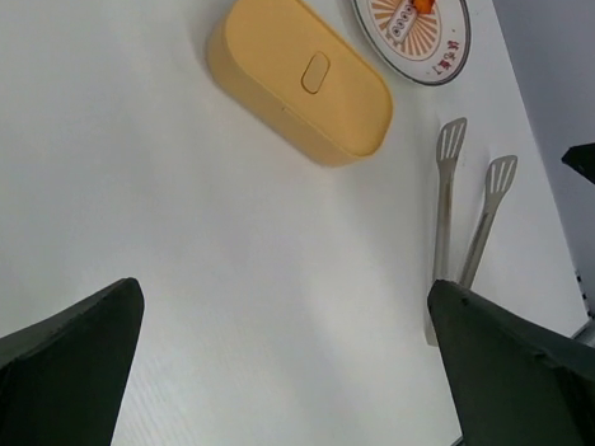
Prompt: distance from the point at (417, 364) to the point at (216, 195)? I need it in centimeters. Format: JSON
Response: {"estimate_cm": 29.2}

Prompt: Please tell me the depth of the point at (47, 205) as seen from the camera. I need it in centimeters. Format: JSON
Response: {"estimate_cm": 36.5}

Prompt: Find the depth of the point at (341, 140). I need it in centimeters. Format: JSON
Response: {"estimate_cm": 46.4}

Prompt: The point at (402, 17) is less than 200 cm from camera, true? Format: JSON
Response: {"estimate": true}

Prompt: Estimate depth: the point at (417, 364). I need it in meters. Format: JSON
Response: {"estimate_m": 0.544}

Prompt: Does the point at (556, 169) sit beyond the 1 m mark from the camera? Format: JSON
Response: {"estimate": false}

